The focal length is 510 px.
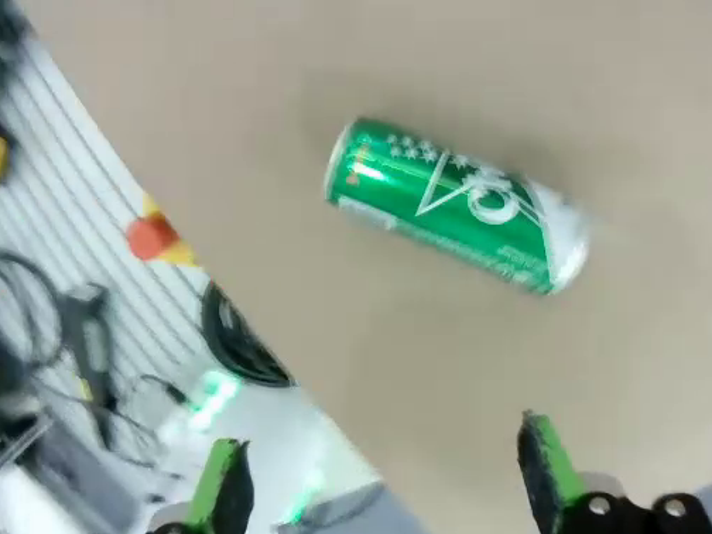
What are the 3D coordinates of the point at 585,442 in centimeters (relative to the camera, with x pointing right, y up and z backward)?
(16.1, -12.2, -32.0)

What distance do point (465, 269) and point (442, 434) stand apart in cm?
13.3

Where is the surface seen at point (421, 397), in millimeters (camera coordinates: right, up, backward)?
(47, -94, -358)

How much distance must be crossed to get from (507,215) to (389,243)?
0.101 metres

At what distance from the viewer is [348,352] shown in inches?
14.50

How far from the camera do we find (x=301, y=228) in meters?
0.348

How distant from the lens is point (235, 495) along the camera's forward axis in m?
0.126

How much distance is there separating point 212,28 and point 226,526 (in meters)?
0.318

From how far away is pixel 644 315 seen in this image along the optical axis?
0.908 ft

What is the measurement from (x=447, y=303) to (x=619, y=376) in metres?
0.124

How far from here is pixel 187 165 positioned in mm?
369

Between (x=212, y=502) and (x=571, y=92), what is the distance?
0.845 ft

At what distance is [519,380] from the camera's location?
32.3 cm

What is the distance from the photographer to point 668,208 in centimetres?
25.2

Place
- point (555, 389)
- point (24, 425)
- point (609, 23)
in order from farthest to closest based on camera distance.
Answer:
point (24, 425), point (555, 389), point (609, 23)

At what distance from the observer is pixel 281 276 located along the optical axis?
36.8 cm

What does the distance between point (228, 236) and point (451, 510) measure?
284 millimetres

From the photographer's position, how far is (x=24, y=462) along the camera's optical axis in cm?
75.7

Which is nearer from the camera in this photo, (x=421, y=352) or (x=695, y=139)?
(x=695, y=139)

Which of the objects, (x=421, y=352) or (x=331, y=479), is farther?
(x=331, y=479)

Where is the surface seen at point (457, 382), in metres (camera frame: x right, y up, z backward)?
(0.069, -0.079, -0.342)

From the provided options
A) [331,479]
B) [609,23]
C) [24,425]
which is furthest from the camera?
[24,425]
